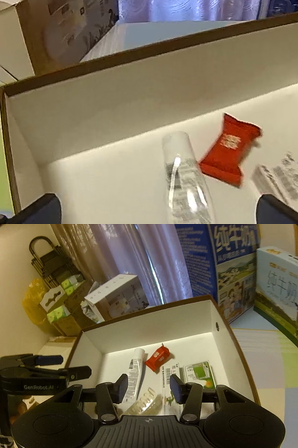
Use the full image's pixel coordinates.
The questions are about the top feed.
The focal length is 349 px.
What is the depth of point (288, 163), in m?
0.31
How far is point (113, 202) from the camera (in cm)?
31.7
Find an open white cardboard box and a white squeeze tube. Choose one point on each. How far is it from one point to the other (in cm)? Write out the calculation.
Open white cardboard box: at (169, 78), depth ~ 31.7 cm
White squeeze tube: at (192, 214), depth ~ 29.9 cm
Gap in the image plane ~ 12.3 cm
Depth gap = 31.7 - 29.9 = 1.8 cm
Total distance = sqrt(gap in the image plane**2 + depth gap**2) = sqrt(12.3**2 + 1.8**2) = 12.4 cm
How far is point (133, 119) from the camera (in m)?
0.34
